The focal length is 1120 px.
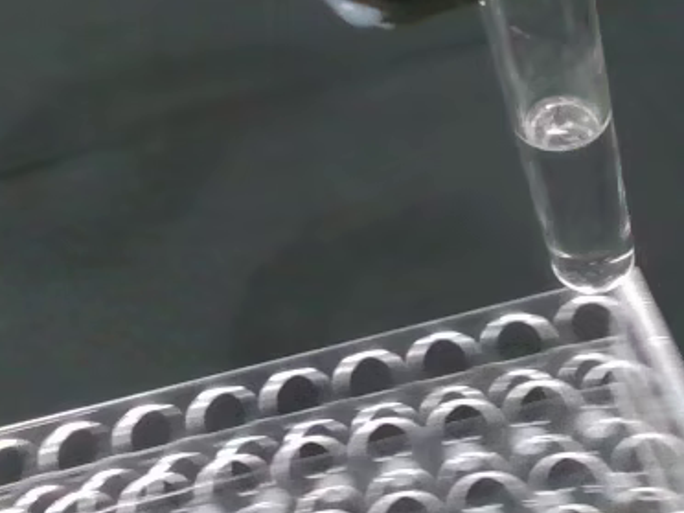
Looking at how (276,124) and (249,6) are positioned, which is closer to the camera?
(276,124)

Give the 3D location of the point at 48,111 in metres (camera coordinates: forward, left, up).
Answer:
(0.547, 0.143, 0.071)

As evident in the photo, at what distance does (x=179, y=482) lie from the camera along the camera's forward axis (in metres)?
0.407

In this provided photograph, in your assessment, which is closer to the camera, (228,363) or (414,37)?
(228,363)

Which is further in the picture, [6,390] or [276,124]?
[276,124]

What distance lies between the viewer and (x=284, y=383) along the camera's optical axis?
406 millimetres

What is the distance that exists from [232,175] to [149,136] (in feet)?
0.167

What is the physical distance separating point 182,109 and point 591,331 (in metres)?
0.229

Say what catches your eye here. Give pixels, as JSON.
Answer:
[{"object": "tube", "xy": [574, 138]}]

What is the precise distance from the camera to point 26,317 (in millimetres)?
472

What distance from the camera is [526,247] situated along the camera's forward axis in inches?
17.79

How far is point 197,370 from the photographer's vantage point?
0.443 meters

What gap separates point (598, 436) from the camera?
15.37 inches

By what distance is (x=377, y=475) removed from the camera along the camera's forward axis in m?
0.396

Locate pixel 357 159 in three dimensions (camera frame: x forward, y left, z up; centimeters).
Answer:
(49.5, -0.7, 4.3)

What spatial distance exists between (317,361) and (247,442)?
0.038 metres

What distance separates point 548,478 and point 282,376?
10.0 centimetres

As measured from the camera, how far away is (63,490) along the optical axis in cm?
40.5
